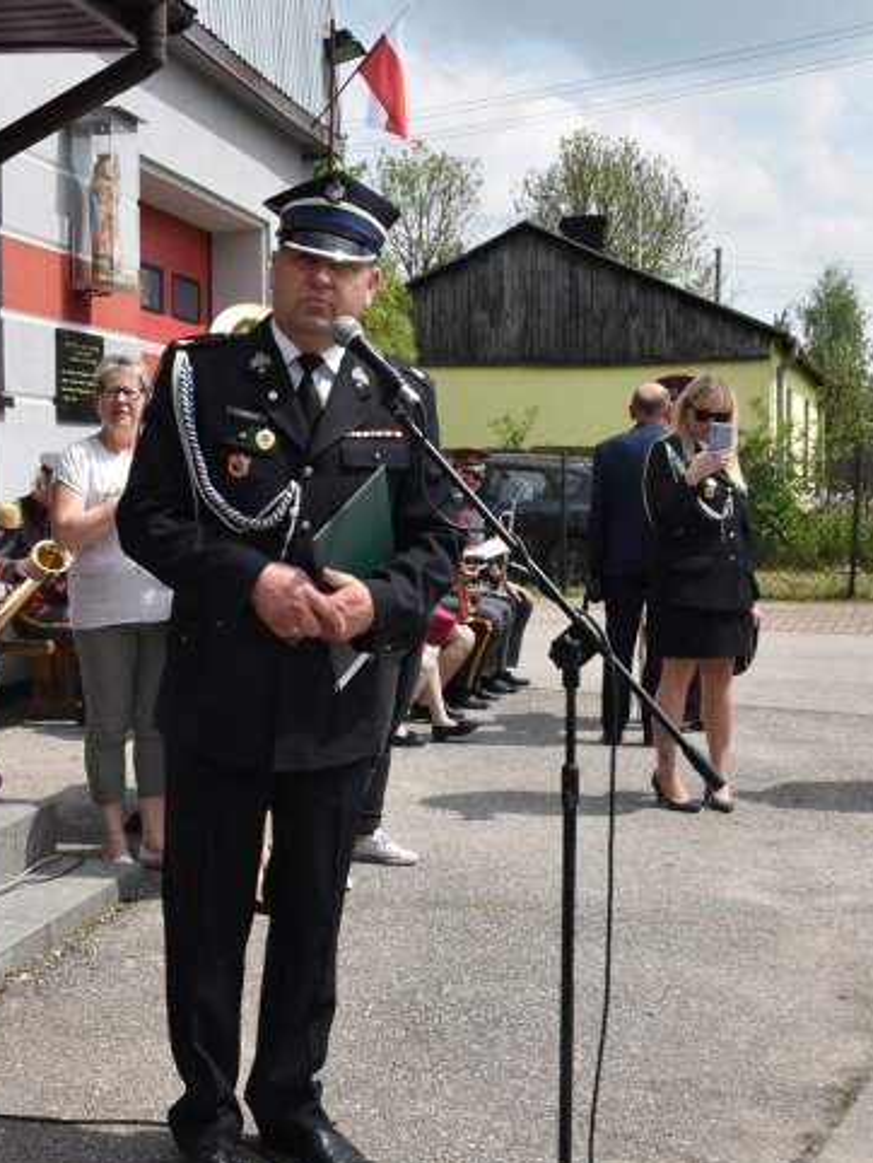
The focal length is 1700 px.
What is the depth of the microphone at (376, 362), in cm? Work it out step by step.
Edge pixels: (333, 319), (420, 407)
Actual span across the line of sight ≈ 24.0 cm
Span in pixels = √((420 − 333)² + (407 − 319)²) = 124 px
Distance from the camera = focal length × actual span / span in pixels = 1700 × 24.0 / 124 = 329.0 cm
